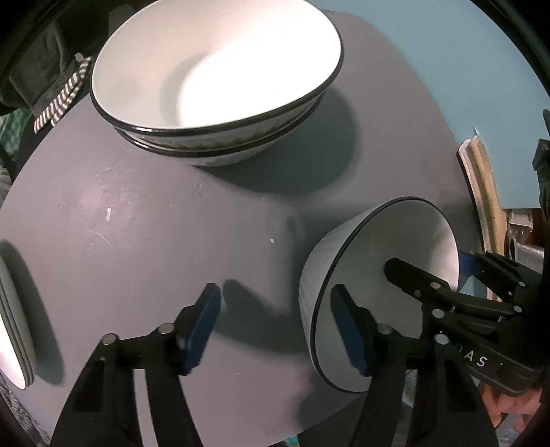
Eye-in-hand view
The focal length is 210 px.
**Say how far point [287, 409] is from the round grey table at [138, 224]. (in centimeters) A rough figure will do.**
18 cm

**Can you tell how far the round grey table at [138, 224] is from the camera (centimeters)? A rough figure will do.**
11 cm

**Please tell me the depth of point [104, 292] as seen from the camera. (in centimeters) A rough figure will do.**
11 cm

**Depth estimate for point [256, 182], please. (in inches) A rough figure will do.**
5 in

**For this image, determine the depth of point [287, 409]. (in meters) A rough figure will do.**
0.13 m

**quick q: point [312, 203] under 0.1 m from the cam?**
no

